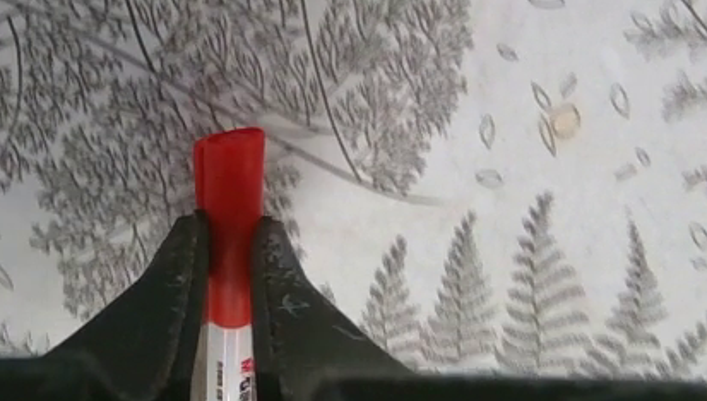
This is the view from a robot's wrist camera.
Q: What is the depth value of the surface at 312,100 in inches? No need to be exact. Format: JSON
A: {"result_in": 6}
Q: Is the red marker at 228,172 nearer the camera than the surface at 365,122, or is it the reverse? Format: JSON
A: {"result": "red marker at 228,172"}
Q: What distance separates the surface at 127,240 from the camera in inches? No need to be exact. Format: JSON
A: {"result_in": 6}
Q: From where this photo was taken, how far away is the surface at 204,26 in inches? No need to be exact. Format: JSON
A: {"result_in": 5}
